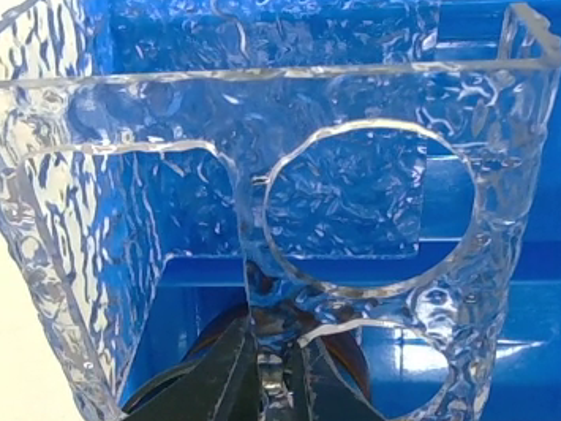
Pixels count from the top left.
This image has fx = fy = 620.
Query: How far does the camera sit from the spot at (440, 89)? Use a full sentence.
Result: The spot at (440, 89) appears at a camera distance of 0.099 m.
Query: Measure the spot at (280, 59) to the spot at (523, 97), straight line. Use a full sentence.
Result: The vector from the spot at (280, 59) to the spot at (523, 97) has a length of 0.091 m.
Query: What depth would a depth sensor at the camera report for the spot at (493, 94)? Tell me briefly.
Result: The depth at the spot at (493, 94) is 0.099 m.
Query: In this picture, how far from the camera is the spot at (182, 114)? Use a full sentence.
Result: Looking through the camera, the spot at (182, 114) is about 0.103 m away.
